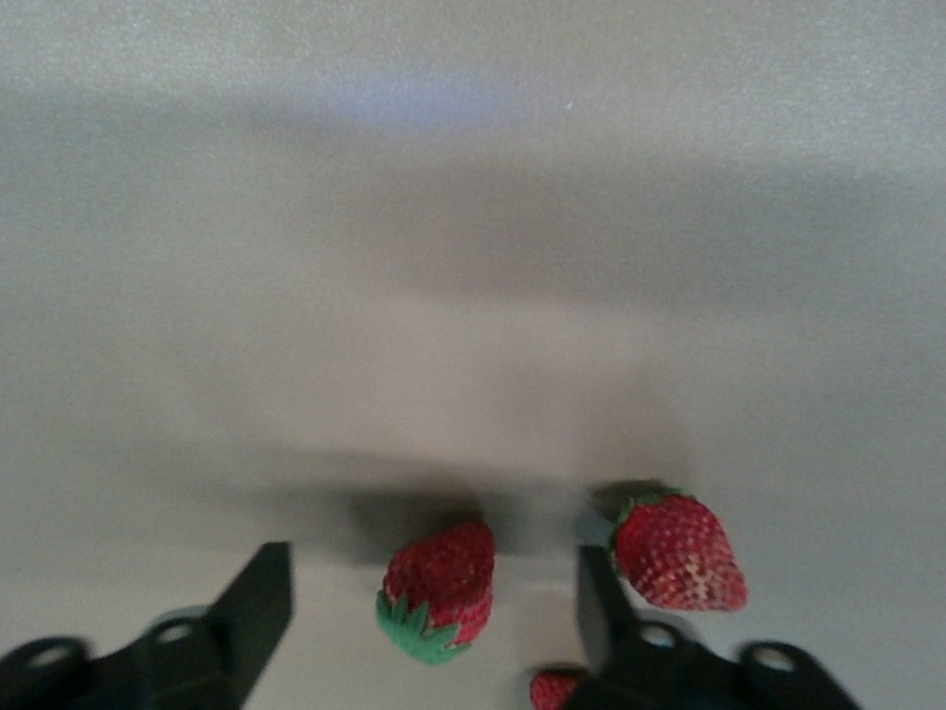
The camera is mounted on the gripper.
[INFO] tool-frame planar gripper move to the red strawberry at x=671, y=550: 6.1 centimeters to the right, 1.2 centimeters up.
